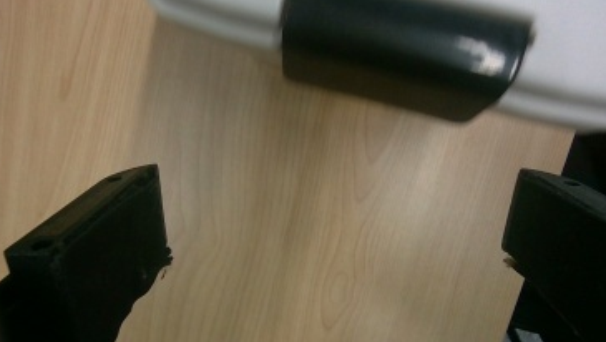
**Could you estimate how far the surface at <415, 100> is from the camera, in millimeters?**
About 123 mm.

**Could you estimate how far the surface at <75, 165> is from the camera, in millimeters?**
About 265 mm.

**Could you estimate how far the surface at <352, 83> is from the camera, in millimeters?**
About 123 mm.

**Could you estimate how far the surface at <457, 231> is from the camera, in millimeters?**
About 252 mm.

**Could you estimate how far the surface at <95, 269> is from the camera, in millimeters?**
About 67 mm.

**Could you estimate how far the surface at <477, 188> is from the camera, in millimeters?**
About 247 mm.

